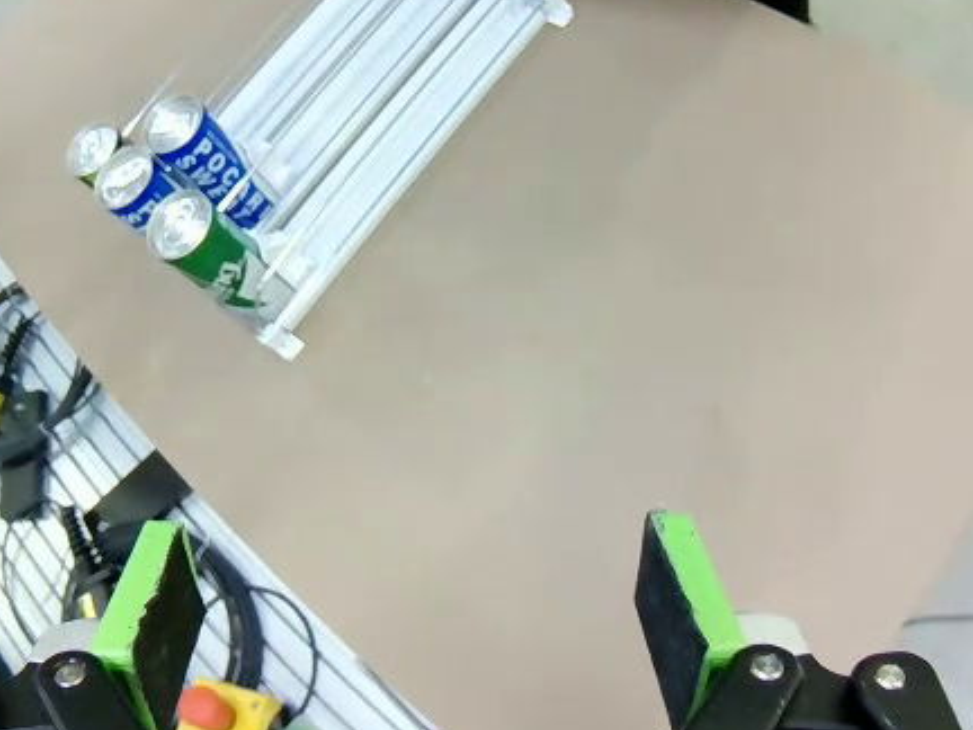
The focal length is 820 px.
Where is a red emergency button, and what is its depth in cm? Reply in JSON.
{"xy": [206, 708], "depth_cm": 57.9}
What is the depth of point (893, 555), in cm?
44.7
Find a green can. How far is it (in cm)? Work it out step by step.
Location: (192, 235)
Edge pixels: (197, 282), (242, 232)
Apparent size = √((242 - 197)² + (282 - 232)²) = 67 px
Physical size ≈ 4.7 cm
Depth = focal length · physical size / apparent size = 820 · 4.7 / 67 = 57.5 cm
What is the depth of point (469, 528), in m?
0.539
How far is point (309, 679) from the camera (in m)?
0.667
